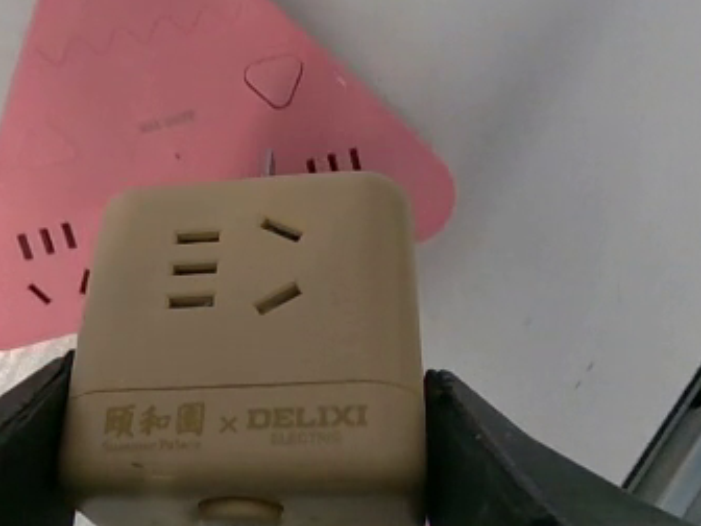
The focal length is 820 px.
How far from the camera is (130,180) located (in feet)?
0.73

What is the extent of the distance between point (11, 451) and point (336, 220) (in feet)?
0.21

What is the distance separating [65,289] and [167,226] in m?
0.10

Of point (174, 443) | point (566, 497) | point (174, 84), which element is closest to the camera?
point (566, 497)

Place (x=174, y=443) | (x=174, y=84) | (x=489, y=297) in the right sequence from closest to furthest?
(x=174, y=443) < (x=174, y=84) < (x=489, y=297)

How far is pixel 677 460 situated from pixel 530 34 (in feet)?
0.51

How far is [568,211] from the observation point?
0.916ft

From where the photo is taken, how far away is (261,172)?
0.23 meters

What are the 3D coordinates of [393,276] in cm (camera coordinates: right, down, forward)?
(0.7, 0.2, 13.2)

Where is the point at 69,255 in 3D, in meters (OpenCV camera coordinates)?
(-0.079, -0.002, 0.226)

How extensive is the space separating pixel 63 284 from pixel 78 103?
0.05 metres

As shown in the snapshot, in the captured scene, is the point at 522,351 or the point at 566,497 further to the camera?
the point at 522,351

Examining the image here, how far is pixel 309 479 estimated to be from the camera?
0.12 meters

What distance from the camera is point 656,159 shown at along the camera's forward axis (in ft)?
0.93

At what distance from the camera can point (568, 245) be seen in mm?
280

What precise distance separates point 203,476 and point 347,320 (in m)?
0.03

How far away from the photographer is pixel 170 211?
0.462 ft

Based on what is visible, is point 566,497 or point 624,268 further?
point 624,268

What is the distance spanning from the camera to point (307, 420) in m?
0.12

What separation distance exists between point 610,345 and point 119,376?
204 millimetres

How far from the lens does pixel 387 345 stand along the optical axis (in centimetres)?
12.4

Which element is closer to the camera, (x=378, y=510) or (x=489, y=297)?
(x=378, y=510)

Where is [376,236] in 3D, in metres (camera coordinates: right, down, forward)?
(0.004, -0.004, 0.136)
